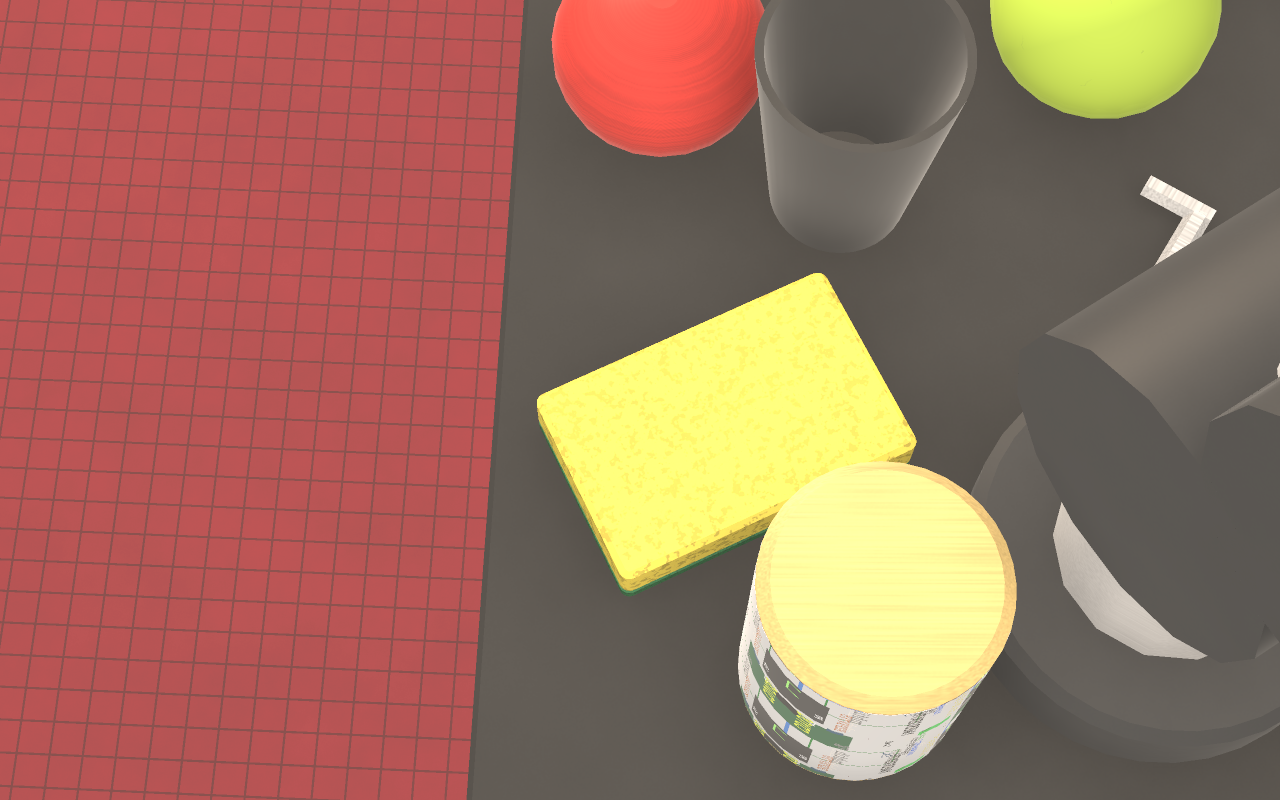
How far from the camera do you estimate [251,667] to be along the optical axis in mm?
1341

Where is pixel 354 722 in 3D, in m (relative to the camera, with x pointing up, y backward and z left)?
(-0.202, -1.329, 0.179)

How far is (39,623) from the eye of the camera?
1.351 m

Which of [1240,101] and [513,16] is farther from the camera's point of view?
[513,16]

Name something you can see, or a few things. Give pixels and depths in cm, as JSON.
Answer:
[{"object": "cup", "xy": [857, 99], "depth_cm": 74.6}]

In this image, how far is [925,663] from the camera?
58.9 centimetres

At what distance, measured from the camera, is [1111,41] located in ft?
2.336

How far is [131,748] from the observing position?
4.342ft

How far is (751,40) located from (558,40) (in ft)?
0.217

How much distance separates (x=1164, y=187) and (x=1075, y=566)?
16.8 centimetres

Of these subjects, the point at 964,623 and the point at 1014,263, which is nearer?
the point at 964,623

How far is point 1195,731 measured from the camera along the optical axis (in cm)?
65.8

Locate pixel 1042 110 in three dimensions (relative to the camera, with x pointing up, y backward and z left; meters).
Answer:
(0.105, -0.773, -0.146)

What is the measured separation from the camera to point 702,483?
2.287ft

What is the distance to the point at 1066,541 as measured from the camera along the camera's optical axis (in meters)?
0.663

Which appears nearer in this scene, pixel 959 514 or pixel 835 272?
pixel 959 514

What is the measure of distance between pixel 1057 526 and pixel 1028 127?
6.65 inches

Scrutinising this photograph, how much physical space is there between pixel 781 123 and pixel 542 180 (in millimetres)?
124
